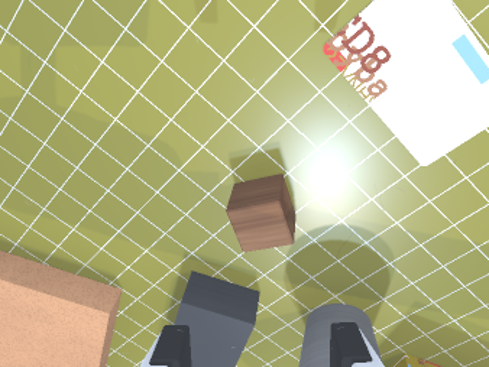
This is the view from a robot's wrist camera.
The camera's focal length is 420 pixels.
Sideways, where's the block at <262, 213> compared to the fingertips (mm)? -> right by 2
Measure the gap from the fingertips to the card. Answer in mm. -> 149
Along the gripper's pointing direction, would the block at <262, 213> lie beyond a 50 millimeters advance? -> yes
Quick sanity check: is the block at <217, 324> closer than 75 millimeters to the end effector tips? -> no
Is the arm lined up on the point at <71, 104>, give or take 50 millimeters? -> no
Operator question: is the point at <112, 158> on the right of the gripper? -> no
How far past the fingertips, in the pointing direction, is the point at <71, 104> (mm)? -> 123
